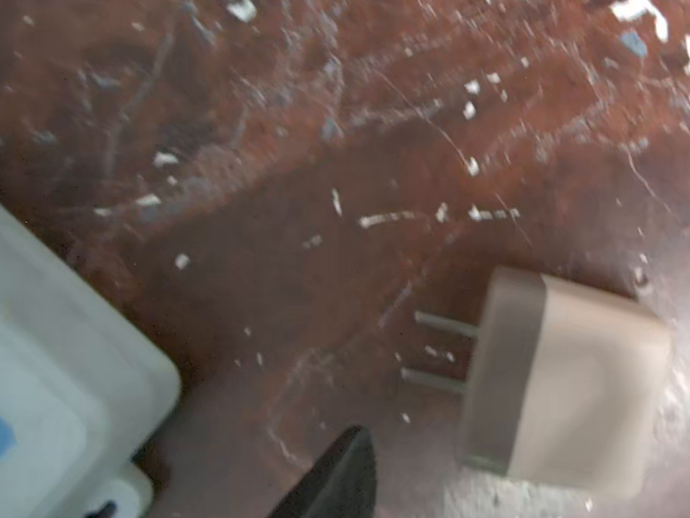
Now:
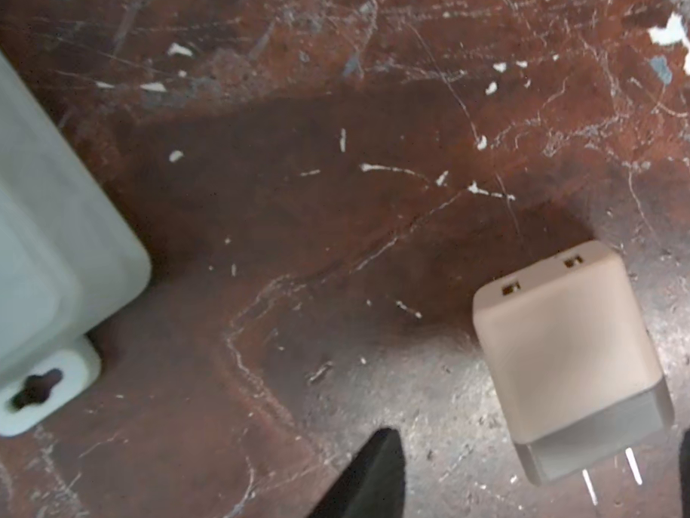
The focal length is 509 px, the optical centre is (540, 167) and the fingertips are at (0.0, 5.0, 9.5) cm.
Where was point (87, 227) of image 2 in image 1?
[107, 351]
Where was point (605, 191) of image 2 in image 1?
[608, 180]
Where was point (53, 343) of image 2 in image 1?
[97, 475]
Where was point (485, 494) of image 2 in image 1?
out of view
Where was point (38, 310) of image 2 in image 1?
[69, 443]
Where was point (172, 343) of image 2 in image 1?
[216, 447]
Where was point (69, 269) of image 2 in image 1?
[92, 395]
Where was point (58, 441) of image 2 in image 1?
out of view
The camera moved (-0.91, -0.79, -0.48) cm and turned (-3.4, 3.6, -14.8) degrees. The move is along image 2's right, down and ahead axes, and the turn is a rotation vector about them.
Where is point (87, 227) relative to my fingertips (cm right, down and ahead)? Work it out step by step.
Match in image 1: (107, 351)
Lens distortion: small
Corrected for the turn = (107, 351) rotated by (3.4, -3.6, 14.8) degrees = (24, 203)
Shift in x = 24 − 87 = -63 px
Pixels from centre = 24 − 540 = -516 px
Depth = (focal length × move right − pixels from centre × move ahead) ÷ shift = (509 × (-0.91) − (-516) × (-0.48)) ÷ (-63) = (-463.19 − 247.68) ÷ (-63) = -710.87 ÷ (-63) = 11.3 cm
Right of the camera = (x − centre x) × depth ÷ focal length = (87 − 540) × 11.3 ÷ 509 = -10.1 cm
Down from the camera = (y − centre y) × depth ÷ focal length = (227 − 167) × 11.3 ÷ 509 = 1.3 cm
From the fingertips = (right, down, depth) − fingertips = (-10.1, 1.3, 11.3) − (0.0, 5.0, 9.5) = (-10.1, -3.7, 1.8) cm
Between the fingers? no
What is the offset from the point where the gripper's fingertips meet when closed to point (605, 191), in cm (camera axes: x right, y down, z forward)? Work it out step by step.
Match in image 1: (608, 180)
Lens distortion: small
Corrected for the turn = (608, 180) rotated by (3.4, -3.6, 14.8) degrees = (574, 163)
Shift in x = 574 − 605 = -31 px
Pixels from centre = 574 − 540 = 34 px
Depth = (focal length × move right − pixels from centre × move ahead) ÷ shift = (509 × (-0.91) − 34 × (-0.48)) ÷ (-31) = (-463.19 − (-16.32)) ÷ (-31) = -446.87 ÷ (-31) = 14.4 cm
Right of the camera = (x − centre x) × depth ÷ focal length = (605 − 540) × 14.4 ÷ 509 = 1.8 cm
Down from the camera = (y − centre y) × depth ÷ focal length = (191 − 167) × 14.4 ÷ 509 = 0.7 cm
From the fingertips = (right, down, depth) − fingertips = (1.8, 0.7, 14.4) − (0.0, 5.0, 9.5) = (1.8, -4.3, 4.9) cm
Between the fingers? no
